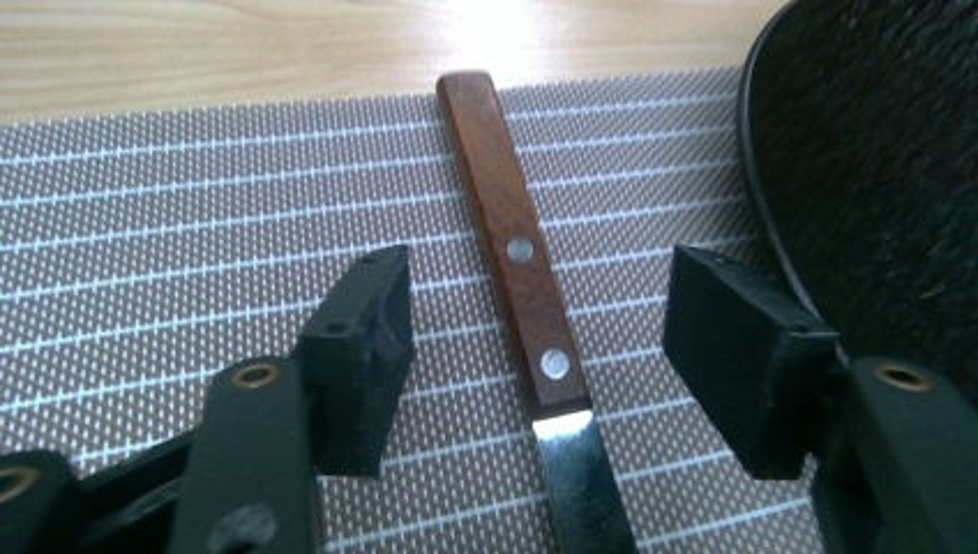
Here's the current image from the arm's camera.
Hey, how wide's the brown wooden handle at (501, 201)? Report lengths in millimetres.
about 14 millimetres
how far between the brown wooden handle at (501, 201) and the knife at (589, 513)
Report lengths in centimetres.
about 7.1 centimetres
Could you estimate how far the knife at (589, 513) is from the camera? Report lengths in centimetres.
about 9.6 centimetres
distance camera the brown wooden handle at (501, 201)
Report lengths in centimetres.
about 12.3 centimetres
